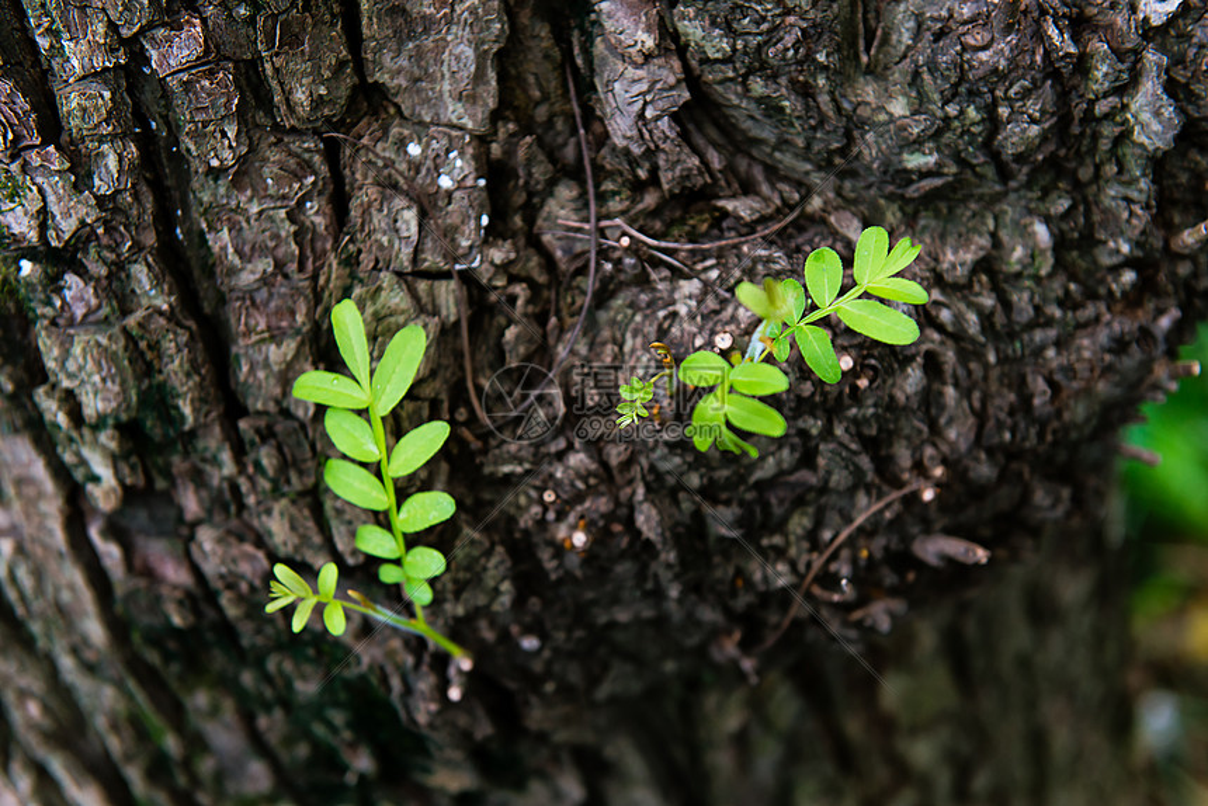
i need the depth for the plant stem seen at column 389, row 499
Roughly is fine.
It's 18cm away.
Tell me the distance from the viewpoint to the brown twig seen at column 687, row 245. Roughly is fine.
20cm or so.
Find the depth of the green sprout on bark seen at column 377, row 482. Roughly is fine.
Depth: 18cm.
